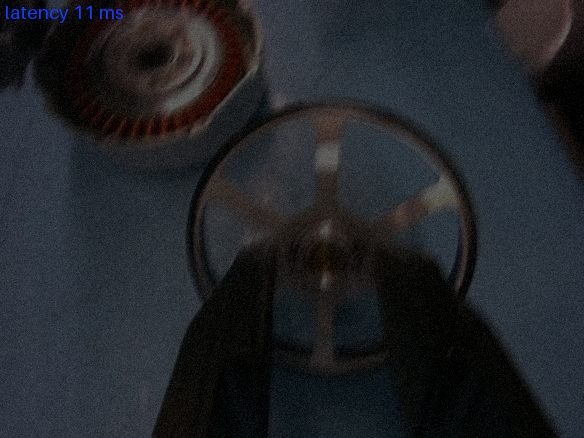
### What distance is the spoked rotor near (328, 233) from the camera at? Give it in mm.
101

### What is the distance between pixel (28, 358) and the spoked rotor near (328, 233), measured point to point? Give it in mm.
130

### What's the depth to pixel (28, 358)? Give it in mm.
140

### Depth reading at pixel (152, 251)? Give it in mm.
150

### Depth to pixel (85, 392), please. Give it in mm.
135

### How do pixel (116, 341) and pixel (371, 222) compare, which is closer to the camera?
pixel (371, 222)

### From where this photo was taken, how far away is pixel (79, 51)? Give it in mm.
150

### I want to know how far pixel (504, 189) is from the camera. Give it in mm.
153

